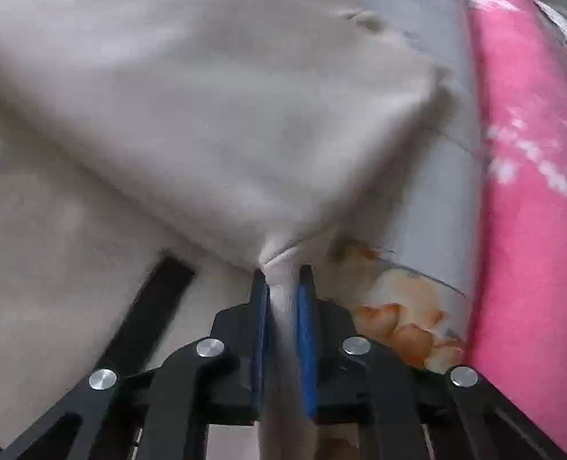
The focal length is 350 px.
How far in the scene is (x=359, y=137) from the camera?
154mm

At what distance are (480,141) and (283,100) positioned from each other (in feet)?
0.496

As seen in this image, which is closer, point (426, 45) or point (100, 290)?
point (100, 290)

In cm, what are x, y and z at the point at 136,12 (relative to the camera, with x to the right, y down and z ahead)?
(-7.1, -10.3, 13.3)

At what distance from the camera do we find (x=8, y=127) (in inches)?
4.54

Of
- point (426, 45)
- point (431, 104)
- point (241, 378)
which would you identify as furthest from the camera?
point (426, 45)

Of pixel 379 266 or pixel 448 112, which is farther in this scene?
pixel 448 112

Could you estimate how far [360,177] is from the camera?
148mm

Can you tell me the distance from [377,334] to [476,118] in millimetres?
183

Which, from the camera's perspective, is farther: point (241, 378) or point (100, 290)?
point (100, 290)

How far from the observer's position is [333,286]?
0.143 metres

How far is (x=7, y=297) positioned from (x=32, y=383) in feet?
0.106

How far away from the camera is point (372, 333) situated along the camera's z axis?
13.5 cm

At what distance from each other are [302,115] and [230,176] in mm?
47

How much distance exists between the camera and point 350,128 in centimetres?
15.4

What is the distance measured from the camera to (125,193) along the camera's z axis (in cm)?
12.6

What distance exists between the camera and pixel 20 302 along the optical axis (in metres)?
0.099

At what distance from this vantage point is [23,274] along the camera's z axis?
0.102m

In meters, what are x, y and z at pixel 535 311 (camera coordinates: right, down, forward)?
(0.148, 0.052, 0.164)

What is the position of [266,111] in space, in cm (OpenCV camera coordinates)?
(-0.7, -5.0, 14.1)

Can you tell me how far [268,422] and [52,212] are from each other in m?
0.108

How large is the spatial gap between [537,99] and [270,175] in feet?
0.980

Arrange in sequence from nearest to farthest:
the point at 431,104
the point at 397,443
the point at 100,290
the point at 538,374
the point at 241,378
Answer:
the point at 397,443 → the point at 241,378 → the point at 100,290 → the point at 538,374 → the point at 431,104
